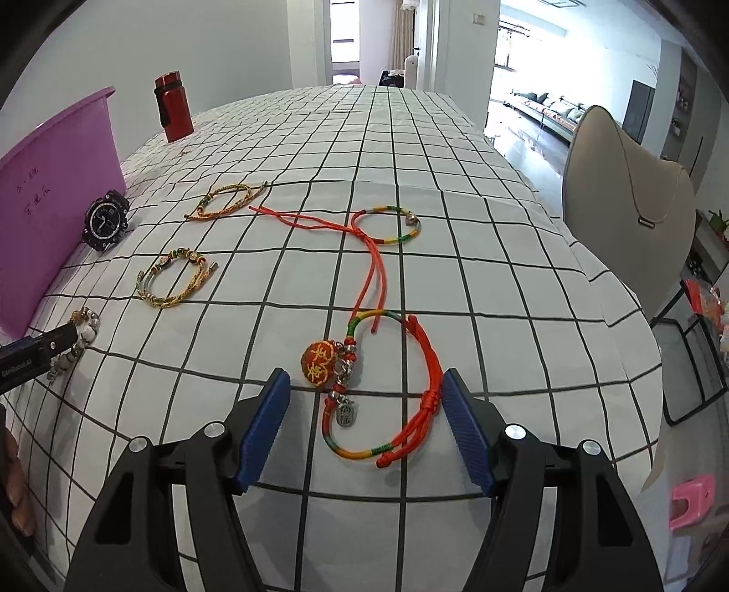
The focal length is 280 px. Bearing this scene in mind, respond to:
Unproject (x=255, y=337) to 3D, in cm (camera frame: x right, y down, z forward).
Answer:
(-5.8, 1.4, 14.0)

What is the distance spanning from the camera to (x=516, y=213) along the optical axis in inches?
8.52

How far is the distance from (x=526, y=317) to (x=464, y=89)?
7.129 feet

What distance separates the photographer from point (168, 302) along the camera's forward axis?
0.152m

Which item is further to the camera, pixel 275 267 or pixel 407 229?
pixel 407 229

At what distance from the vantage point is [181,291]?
0.161 meters

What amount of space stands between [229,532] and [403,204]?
0.230 metres

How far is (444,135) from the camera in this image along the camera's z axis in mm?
354

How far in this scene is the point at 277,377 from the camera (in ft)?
0.350

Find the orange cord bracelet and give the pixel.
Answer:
(387,387)

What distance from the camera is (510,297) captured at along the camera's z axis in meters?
0.157

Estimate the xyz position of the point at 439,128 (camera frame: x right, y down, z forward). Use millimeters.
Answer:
(122, -303, 380)

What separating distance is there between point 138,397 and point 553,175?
3.649 m

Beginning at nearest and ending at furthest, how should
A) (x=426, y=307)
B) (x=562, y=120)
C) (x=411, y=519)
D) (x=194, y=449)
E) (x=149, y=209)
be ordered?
(x=194, y=449)
(x=411, y=519)
(x=426, y=307)
(x=149, y=209)
(x=562, y=120)

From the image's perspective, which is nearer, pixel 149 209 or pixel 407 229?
pixel 407 229

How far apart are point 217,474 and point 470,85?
231.1cm

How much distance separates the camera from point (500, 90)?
4244 millimetres

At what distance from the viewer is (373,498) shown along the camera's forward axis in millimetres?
94
